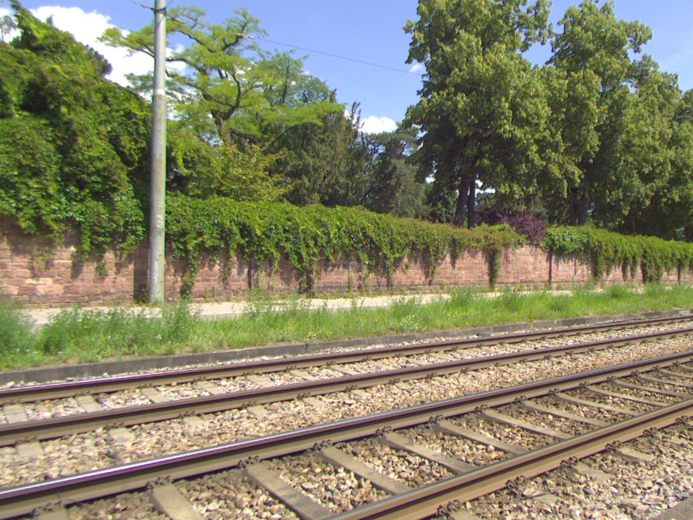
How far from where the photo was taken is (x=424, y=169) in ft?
88.3

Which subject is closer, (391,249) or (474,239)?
(391,249)

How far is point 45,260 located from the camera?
13.0m

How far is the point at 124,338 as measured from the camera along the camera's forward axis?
8.30 m

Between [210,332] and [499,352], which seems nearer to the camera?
[499,352]

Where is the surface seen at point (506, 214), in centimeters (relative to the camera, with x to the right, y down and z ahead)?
(716, -195, 2440)

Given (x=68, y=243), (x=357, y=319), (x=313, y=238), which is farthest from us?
(x=313, y=238)

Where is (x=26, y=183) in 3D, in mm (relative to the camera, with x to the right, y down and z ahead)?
(-6627, -1527, 12539)

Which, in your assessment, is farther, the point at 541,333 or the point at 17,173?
the point at 17,173

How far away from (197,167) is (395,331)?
7.37 m

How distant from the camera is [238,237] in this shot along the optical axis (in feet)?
50.2

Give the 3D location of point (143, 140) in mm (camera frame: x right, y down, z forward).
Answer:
(-4791, -2739, 14033)

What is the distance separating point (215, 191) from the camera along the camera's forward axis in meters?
16.9

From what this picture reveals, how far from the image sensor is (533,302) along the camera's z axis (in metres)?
14.2

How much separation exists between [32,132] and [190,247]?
3.98 metres

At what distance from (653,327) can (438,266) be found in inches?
335

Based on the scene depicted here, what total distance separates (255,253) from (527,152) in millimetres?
14876

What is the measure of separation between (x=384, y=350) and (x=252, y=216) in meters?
7.82

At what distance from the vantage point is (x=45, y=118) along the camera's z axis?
13.1 meters

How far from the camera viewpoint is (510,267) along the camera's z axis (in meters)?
22.9

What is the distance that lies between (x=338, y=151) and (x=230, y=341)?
2180 centimetres

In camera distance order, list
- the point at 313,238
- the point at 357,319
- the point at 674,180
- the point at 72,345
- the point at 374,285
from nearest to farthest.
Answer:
the point at 72,345, the point at 357,319, the point at 313,238, the point at 374,285, the point at 674,180

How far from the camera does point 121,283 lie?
1389 cm
